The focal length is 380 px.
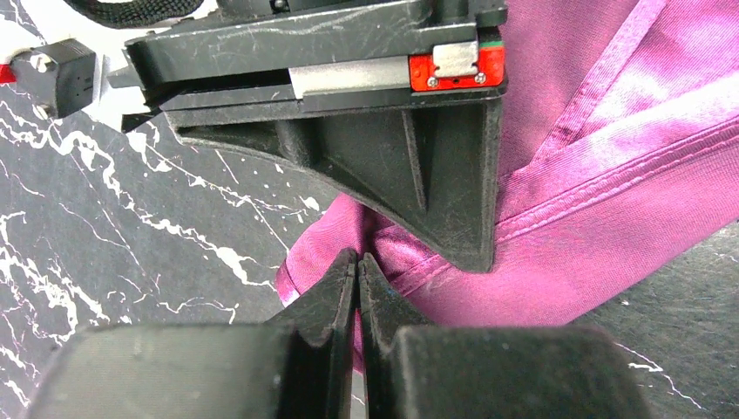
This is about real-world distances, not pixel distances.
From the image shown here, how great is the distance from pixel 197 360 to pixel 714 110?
14.9cm

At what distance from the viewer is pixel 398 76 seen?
0.085 metres

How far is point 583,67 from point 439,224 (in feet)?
0.262

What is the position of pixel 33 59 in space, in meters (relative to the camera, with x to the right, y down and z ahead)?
(-0.109, -0.051, 0.123)

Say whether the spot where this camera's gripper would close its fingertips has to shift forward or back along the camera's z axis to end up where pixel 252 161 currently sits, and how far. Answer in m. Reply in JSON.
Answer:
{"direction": "forward", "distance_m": 0.062}

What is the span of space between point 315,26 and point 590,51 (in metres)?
0.111

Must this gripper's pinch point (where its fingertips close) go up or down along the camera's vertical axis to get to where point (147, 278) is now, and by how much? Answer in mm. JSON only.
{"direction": "down", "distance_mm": 28}

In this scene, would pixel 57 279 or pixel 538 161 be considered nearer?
pixel 538 161

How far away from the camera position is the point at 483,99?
86 millimetres

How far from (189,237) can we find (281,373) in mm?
231

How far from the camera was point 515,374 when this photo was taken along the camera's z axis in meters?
0.031

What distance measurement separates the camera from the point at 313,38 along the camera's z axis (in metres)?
0.081

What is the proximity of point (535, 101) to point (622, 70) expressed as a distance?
0.098 ft

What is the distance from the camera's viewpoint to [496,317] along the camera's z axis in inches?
6.00

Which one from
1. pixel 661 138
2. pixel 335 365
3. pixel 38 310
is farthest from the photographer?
pixel 38 310

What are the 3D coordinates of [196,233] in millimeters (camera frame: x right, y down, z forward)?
(-105, 13, 237)

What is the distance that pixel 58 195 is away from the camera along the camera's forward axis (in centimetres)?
30.4

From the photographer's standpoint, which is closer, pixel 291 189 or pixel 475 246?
pixel 475 246

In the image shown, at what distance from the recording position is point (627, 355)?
14.2cm

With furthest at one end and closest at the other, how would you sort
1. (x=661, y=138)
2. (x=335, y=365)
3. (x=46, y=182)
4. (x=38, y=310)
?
(x=38, y=310) → (x=46, y=182) → (x=661, y=138) → (x=335, y=365)

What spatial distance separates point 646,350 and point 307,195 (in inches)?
6.25

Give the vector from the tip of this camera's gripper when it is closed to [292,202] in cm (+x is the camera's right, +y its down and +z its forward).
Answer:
(-3.5, -2.3, 5.3)

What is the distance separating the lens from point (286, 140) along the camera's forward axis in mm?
117

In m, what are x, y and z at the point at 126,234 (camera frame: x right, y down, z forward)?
(-0.170, 0.015, 0.269)

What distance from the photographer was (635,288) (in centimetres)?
13.8

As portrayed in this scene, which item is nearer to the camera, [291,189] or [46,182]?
[291,189]

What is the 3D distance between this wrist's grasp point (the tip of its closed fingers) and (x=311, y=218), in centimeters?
5.6
